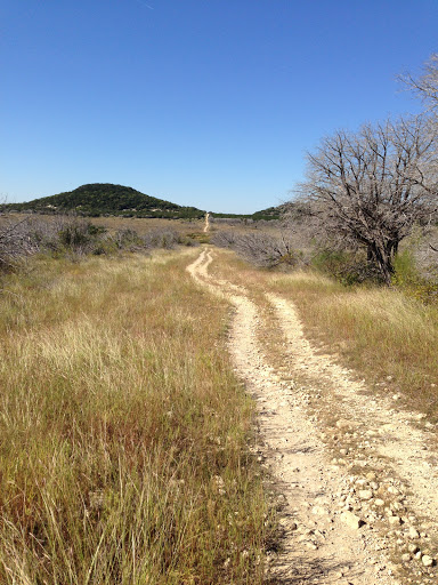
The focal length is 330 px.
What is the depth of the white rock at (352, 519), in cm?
243.6
